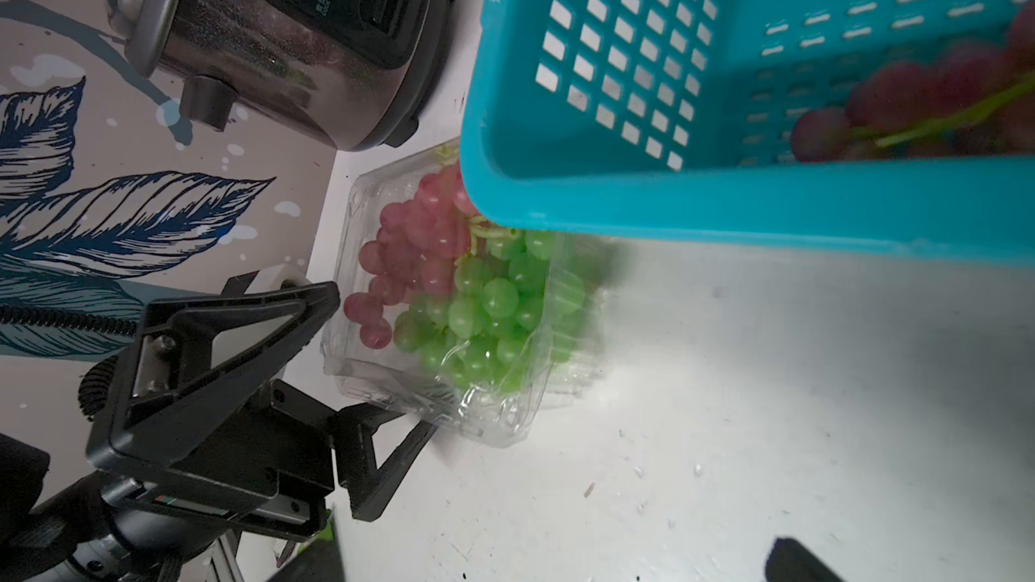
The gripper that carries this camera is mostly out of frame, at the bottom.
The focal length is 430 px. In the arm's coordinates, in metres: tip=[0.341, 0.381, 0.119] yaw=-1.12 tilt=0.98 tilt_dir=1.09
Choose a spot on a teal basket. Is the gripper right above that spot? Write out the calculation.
Teal basket: at (662, 46)
Going straight down, the gripper lands at: (729, 512)
Gap right in the image ≈ 0.006 m (measured in the arm's xy plane; from this camera angle, the point appears left of the landing spot)
Gap up in the image ≈ 0.167 m
Image right, in the arm's axes = (cos(yaw), sin(yaw)) = (cos(-1.12), sin(-1.12)) = (0.436, -0.900)
Image up, in the arm's axes = (-sin(yaw), cos(yaw)) = (0.900, 0.436)
Move = gap right × image right + gap up × image up = 0.006 × (0.436, -0.900) + 0.167 × (0.900, 0.436) = (0.153, 0.067) m
Target = tip + move = (0.341, 0.381) + (0.153, 0.067) = (0.494, 0.448) m
Distance to move = √(0.153² + 0.067²) = 0.167 m
Lined up (within 0.02 m)? 0.167 ≥ 0.02, so no
